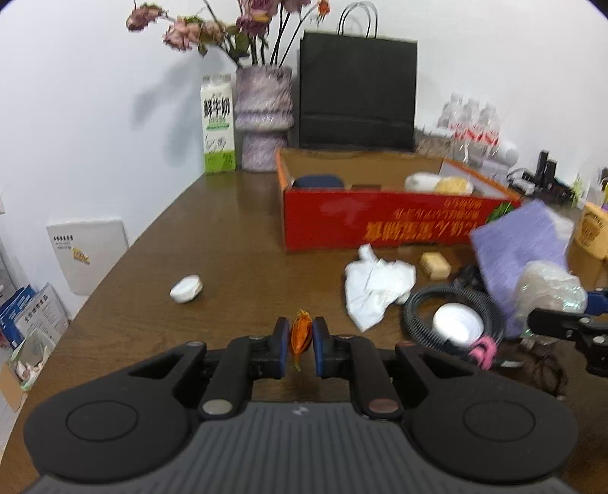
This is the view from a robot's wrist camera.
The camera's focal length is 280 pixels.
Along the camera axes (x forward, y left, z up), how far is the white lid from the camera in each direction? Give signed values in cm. 18.9, -11.8, -5.3
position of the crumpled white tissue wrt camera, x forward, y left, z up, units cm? 22.6, -6.1, -2.8
